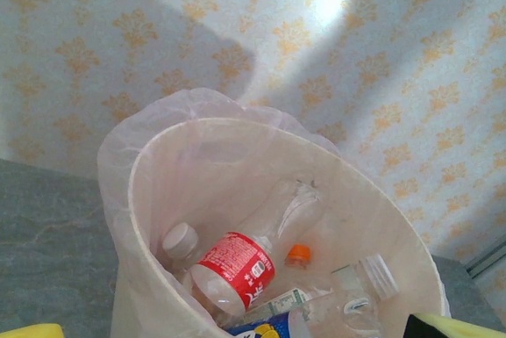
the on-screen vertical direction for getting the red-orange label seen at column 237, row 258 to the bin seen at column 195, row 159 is up
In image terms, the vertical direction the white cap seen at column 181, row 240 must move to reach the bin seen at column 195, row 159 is up.
